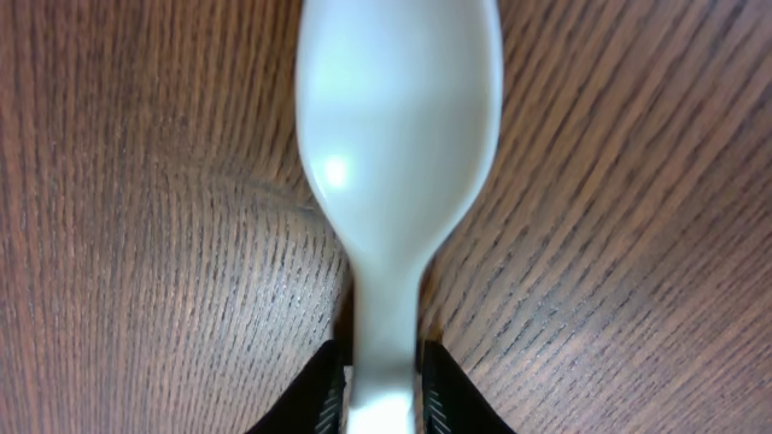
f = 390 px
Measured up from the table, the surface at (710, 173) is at 0.0 in.
